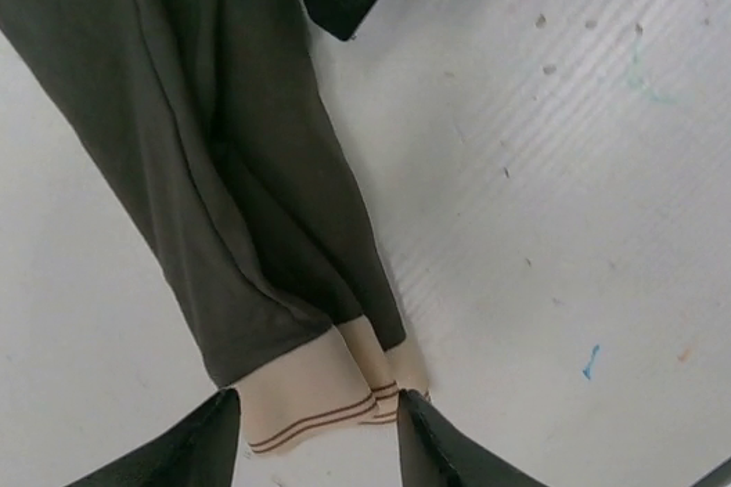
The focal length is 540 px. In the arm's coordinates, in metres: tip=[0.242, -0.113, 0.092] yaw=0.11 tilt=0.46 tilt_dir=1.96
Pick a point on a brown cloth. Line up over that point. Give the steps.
Brown cloth: at (179, 74)
Where the gripper would land: (344, 319)
Gap right in the picture ≈ -0.051 m
Gap up in the picture ≈ 0.081 m
Picture right, in the arm's axes = (cos(yaw), sin(yaw)) = (cos(0.11), sin(0.11)) = (0.994, 0.110)
Picture up, in the arm's axes = (-sin(yaw), cos(yaw)) = (-0.110, 0.994)
Move = gap right × picture right + gap up × picture up = -0.051 × (0.994, 0.110) + 0.081 × (-0.110, 0.994) = (-0.060, 0.075) m
Goal = tip + move = (0.242, -0.113) + (-0.060, 0.075) = (0.182, -0.038) m
Length of the move = √((-0.060)² + 0.075²) = 0.096 m
Already lined up (within 0.02 m)? 0.096 ≥ 0.02, so no
